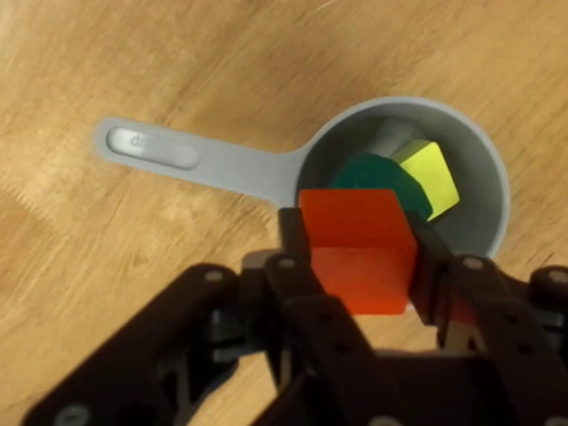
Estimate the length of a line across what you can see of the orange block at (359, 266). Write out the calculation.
Physical span ≈ 4.1 cm
Edges: (359, 189), (359, 315)
Span in pixels = 315 − 189 = 126 px
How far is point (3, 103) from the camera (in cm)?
26.3
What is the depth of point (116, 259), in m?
0.27
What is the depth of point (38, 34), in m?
0.26
